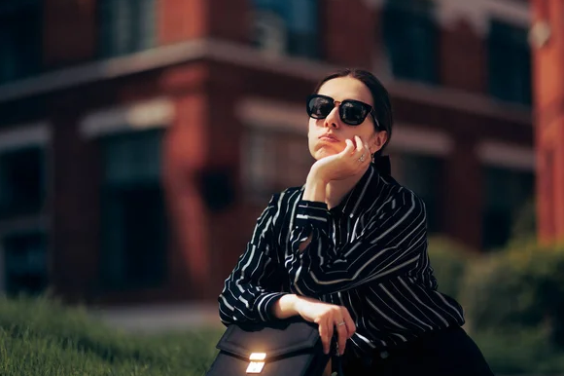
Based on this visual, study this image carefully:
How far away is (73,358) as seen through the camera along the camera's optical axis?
5347mm

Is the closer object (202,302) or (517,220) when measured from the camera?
(202,302)

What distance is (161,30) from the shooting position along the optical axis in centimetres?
1964

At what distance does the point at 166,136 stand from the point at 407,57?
22.7ft

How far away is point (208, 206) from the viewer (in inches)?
731

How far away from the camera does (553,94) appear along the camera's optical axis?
59.0 ft

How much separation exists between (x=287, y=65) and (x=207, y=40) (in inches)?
81.0

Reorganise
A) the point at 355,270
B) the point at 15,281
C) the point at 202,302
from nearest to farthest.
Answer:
the point at 355,270 → the point at 202,302 → the point at 15,281

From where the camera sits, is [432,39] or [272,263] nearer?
[272,263]

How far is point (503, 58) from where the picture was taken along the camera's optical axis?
2585 cm

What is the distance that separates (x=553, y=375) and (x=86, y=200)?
12.5 m

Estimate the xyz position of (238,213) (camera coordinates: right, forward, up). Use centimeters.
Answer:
(-82, 1878, -49)

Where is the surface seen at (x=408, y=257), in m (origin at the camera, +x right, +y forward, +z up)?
(0.43, 3.38, -0.24)

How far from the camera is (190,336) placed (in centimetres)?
864

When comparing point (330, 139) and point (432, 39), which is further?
point (432, 39)

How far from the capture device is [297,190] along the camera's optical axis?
3612 mm

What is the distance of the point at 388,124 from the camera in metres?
3.61

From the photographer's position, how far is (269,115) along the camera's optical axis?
64.8ft

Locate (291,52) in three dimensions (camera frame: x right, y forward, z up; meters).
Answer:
(0.19, 20.48, 2.81)

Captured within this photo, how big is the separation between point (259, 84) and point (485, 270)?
720 cm

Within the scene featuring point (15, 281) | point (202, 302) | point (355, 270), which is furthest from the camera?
point (15, 281)

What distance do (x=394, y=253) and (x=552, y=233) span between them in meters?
15.8

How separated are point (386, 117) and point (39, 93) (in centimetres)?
1931
